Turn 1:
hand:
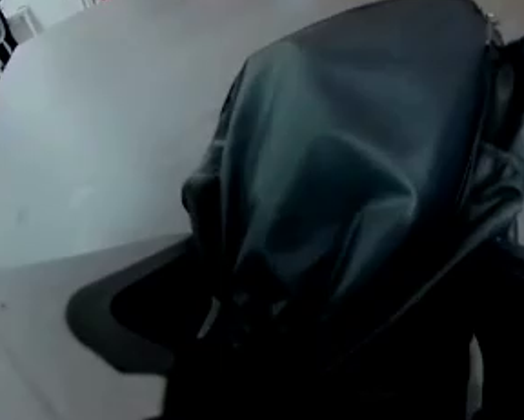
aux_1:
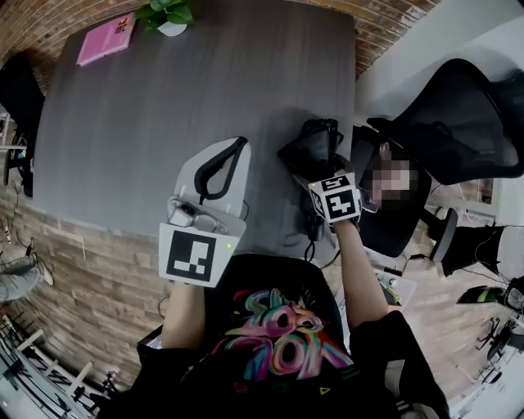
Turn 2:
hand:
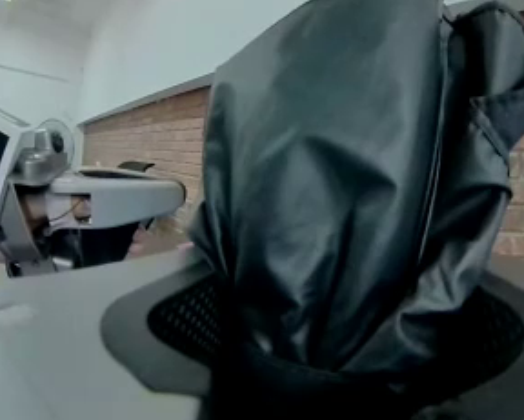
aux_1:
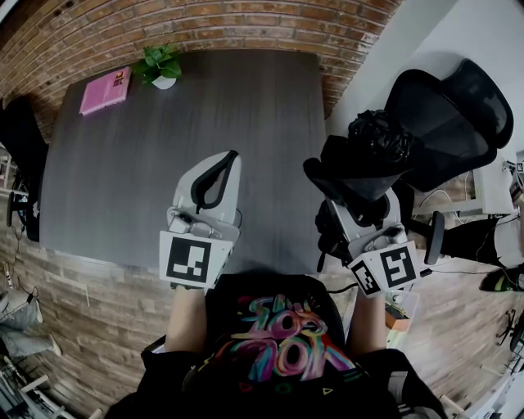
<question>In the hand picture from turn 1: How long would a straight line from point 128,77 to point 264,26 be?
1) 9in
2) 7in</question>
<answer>2</answer>
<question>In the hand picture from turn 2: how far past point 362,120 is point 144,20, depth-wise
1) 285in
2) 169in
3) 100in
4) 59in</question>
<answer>4</answer>
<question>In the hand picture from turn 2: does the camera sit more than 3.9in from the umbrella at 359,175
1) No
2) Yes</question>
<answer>1</answer>
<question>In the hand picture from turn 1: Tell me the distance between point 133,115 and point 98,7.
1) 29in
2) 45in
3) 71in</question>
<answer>1</answer>
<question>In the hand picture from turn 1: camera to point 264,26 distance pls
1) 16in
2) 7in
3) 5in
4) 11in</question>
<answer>4</answer>
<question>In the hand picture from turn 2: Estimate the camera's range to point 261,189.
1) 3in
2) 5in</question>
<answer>1</answer>
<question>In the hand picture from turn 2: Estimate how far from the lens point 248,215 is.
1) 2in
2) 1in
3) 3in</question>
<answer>3</answer>
